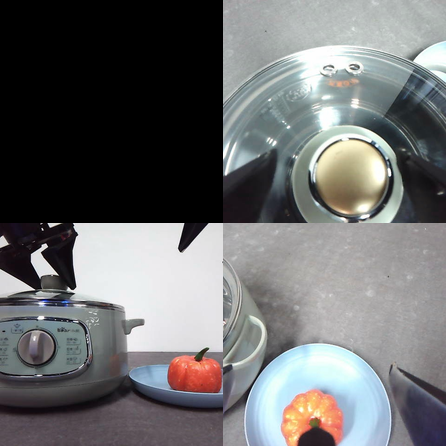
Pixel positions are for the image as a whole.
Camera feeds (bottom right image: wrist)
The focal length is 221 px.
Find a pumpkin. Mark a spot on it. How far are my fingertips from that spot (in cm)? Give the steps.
Where the fingertips would meet: pixel (312, 370), depth ≈ 13.4 cm
Pumpkin: pixel (311, 409), depth ≈ 27.4 cm
Ahead = object depth - fingertip depth = 27.4 - 13.4 = 14.0 cm
Right of the fingertips ≈ -0.1 cm
Down from the fingertips ≈ 7.5 cm
Total distance = √(ahead² + right² + down²) = √(14.0² + (-0.1)² + 7.5²) = 15.9 cm
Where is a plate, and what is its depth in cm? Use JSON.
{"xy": [313, 367], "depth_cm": 35.9}
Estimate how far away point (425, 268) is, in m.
0.446
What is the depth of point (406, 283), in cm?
43.1
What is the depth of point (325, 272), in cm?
46.4
